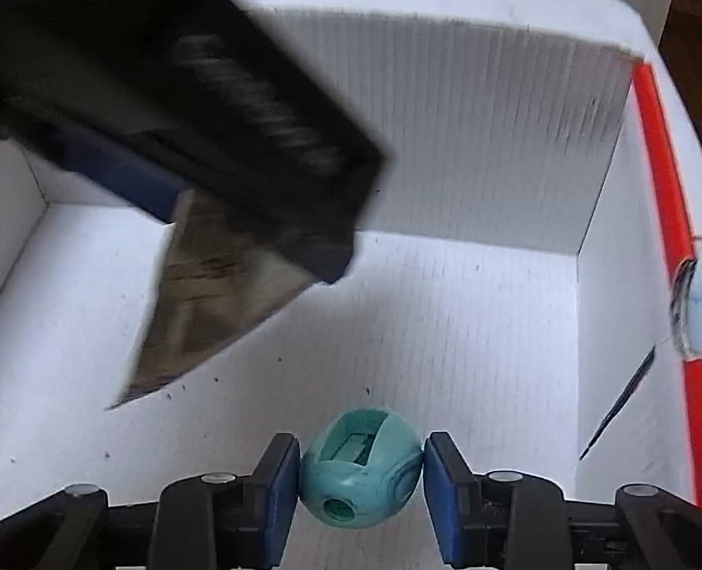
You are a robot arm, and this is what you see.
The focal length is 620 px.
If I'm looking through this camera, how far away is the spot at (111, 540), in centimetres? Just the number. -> 8.3
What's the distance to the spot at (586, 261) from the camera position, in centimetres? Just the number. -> 25.1
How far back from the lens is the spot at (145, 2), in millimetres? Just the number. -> 63
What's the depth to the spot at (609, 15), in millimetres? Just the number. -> 416
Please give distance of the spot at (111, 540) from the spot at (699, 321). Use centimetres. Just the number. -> 25.4
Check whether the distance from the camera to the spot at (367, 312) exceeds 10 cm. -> yep
